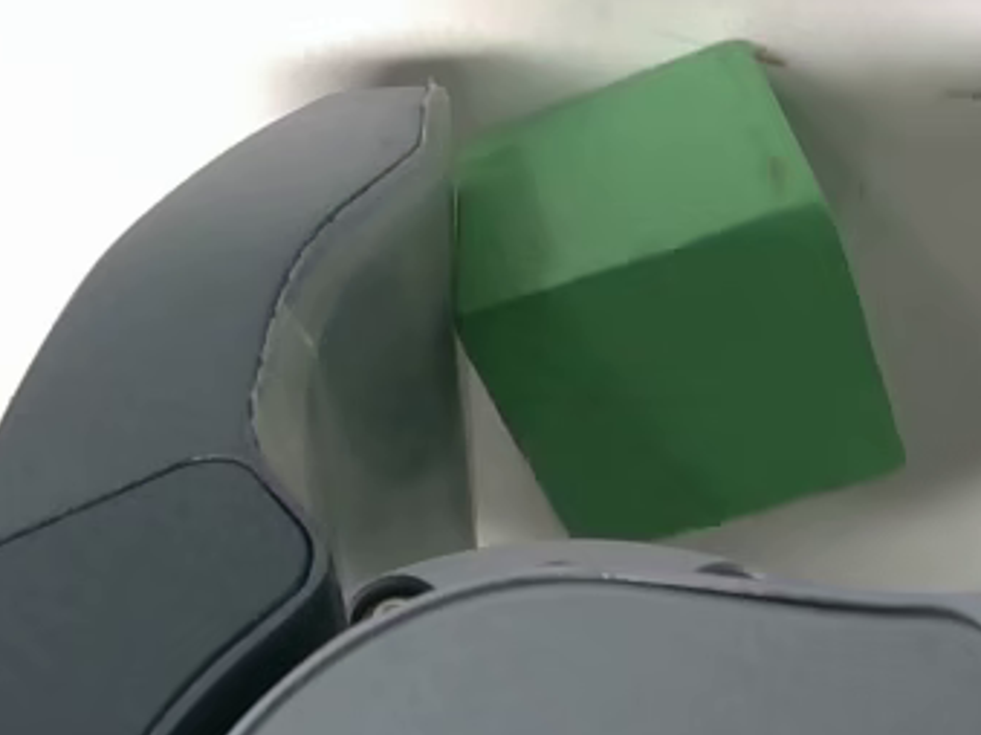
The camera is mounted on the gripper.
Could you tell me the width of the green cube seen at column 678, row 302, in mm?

40 mm

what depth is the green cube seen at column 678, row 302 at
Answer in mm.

120 mm

